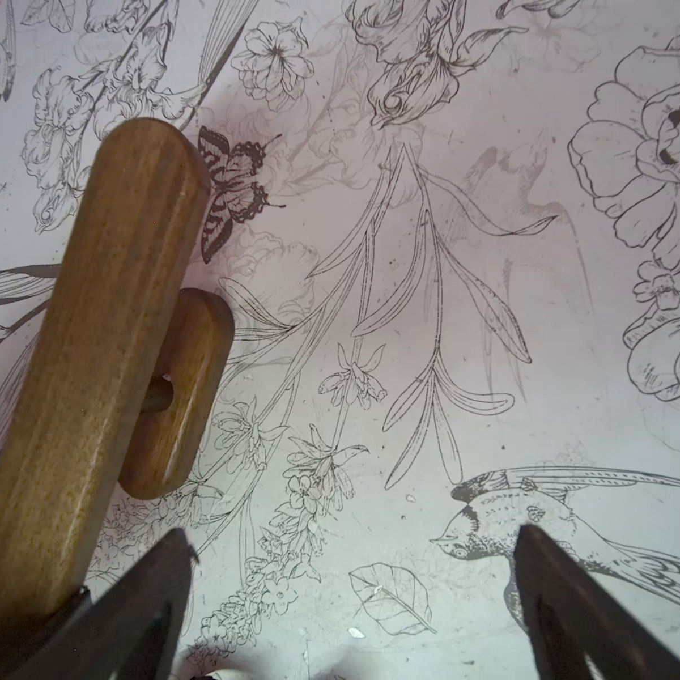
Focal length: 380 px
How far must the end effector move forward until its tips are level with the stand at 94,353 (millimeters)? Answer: It's 82 mm.
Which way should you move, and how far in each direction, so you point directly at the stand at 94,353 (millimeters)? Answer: The offset is 113 mm to the left and 6 mm up.
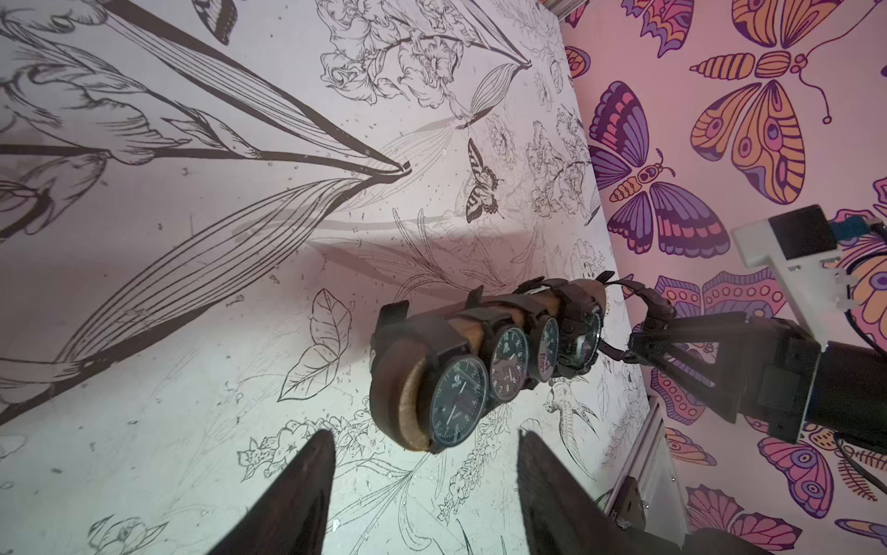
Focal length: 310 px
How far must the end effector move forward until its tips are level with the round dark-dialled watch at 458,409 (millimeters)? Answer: It's 42 mm.
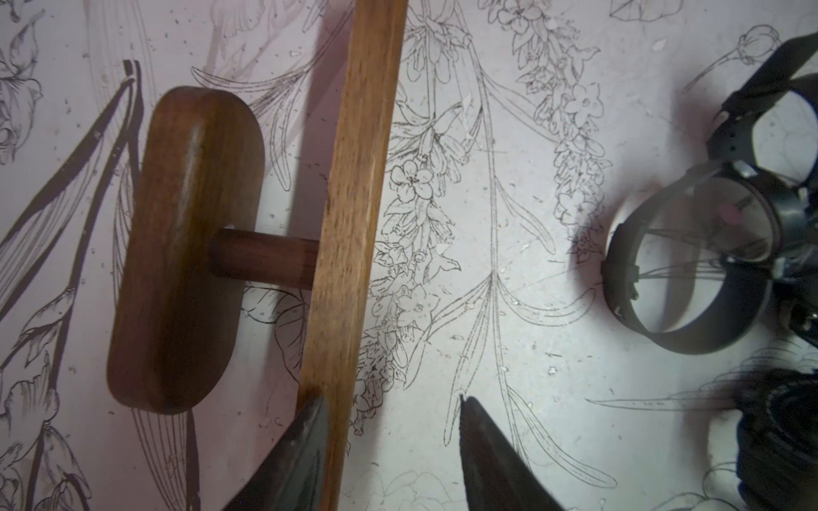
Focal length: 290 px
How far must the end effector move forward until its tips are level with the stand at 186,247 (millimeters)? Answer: It's 33 mm.
